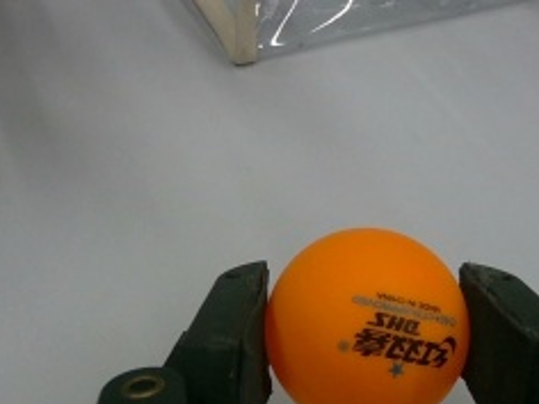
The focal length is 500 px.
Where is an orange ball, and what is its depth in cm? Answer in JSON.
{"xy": [366, 318], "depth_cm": 6.7}
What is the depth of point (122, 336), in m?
0.154
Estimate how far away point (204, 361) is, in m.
0.067
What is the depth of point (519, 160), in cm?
21.4
